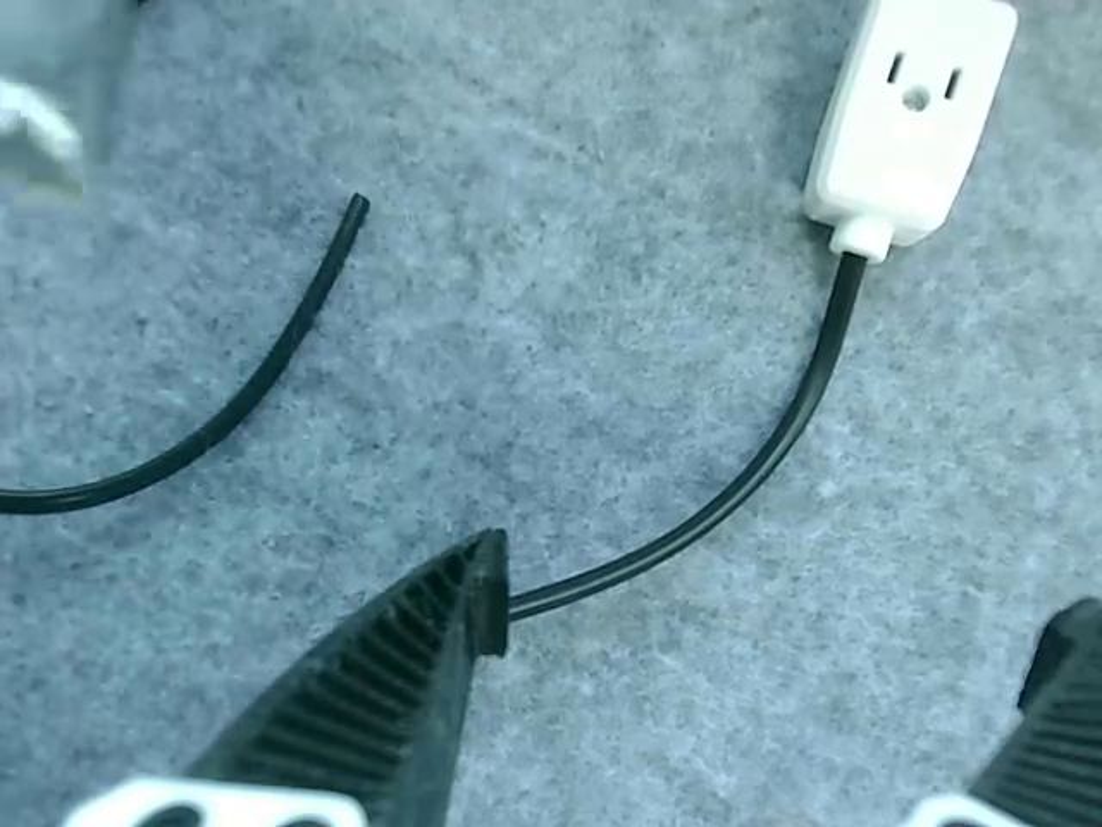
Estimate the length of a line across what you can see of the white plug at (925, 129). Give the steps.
Real size ≈ 3.0 cm
Opposite edges: (834, 98), (977, 147)
Apparent size = √((977 − 834)² + (147 − 98)²) = 151 px
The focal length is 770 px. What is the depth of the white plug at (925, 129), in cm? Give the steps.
Depth = focal length × real size ÷ apparent size = 770 × 3.0 ÷ 151 = 15.3 cm
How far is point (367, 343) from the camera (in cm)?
15.9
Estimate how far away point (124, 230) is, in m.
0.159
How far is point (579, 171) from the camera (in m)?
0.170
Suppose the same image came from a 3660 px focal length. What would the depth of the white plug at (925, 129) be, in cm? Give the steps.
Depth = focal length × real size ÷ apparent size = 3660 × 3.0 ÷ 151 = 72.7 cm
